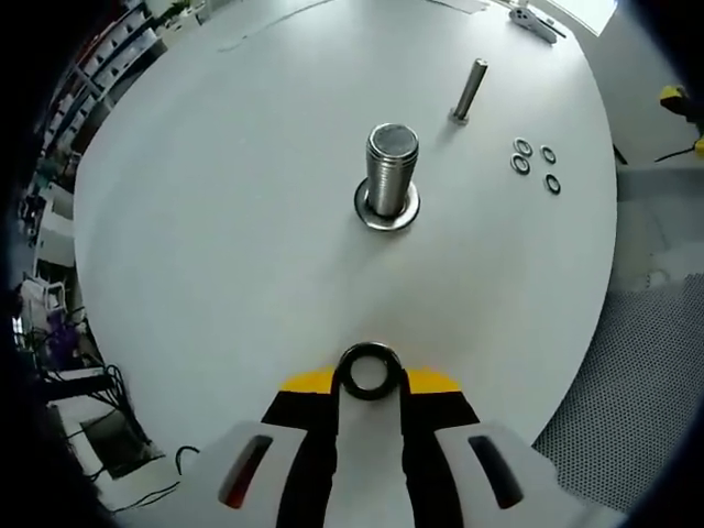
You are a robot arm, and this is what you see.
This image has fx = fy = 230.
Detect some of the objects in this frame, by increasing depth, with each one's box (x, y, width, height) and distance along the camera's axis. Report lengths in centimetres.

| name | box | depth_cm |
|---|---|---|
| large metal bolt | [355, 123, 64, 108] | 10.9 |
| small metal washer | [354, 179, 66, 53] | 13.5 |
| small metal washer | [510, 153, 20, 23] | 14.8 |
| small metal bolt | [450, 58, 38, 66] | 14.8 |
| small metal washer | [514, 138, 20, 19] | 15.1 |

